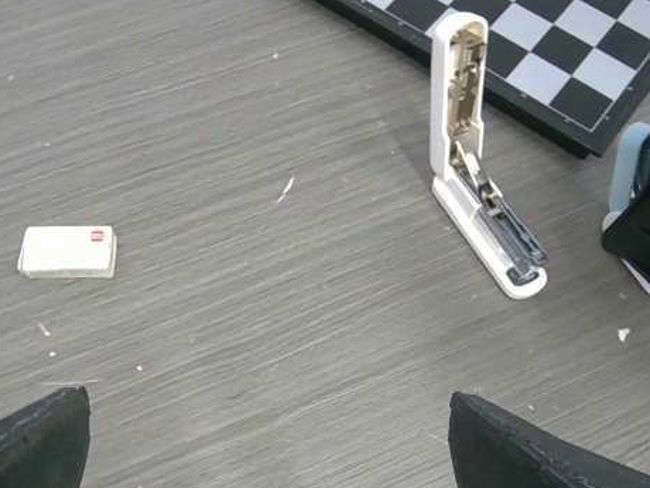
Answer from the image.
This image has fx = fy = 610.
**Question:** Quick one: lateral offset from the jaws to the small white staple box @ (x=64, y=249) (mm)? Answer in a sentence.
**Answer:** Centering the tool tip on the small white staple box @ (x=64, y=249) calls for a sideways translation of 133 mm to the left.

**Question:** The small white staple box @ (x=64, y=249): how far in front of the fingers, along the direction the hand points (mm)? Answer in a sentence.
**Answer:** The remaining forward travel before the fingers are even with the small white staple box @ (x=64, y=249) is 206 mm.

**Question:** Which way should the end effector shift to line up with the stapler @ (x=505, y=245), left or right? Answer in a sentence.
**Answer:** To line up with the stapler @ (x=505, y=245), the gripper must shift right.

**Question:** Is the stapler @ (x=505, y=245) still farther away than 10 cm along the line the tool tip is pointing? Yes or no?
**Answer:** yes

